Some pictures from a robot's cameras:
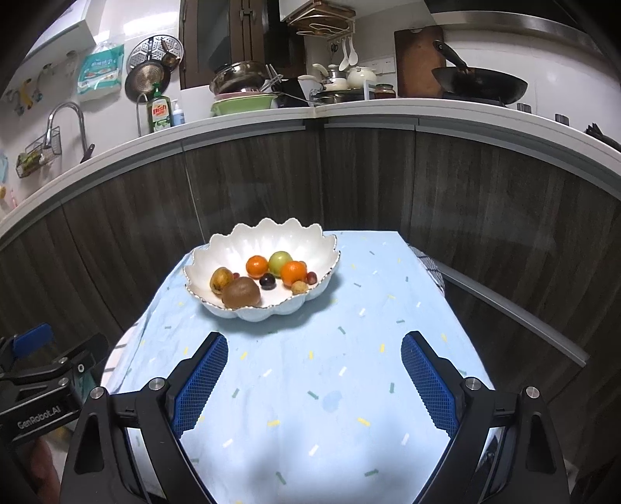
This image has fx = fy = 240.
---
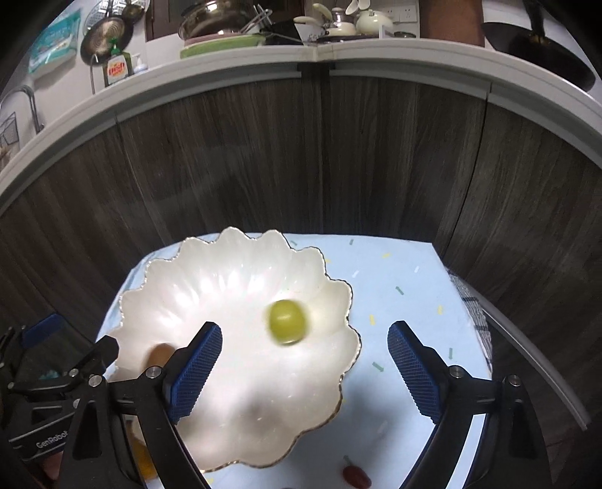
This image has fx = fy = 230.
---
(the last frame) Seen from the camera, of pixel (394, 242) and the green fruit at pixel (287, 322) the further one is pixel (394, 242).
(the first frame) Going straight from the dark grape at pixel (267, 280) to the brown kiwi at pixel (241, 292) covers 68 mm.
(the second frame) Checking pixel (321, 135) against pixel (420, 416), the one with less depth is pixel (420, 416).
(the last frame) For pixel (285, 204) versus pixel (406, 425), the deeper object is pixel (285, 204).
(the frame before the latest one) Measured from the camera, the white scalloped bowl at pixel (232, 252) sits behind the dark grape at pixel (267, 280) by 85 mm.
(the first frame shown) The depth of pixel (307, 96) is 1051 mm.
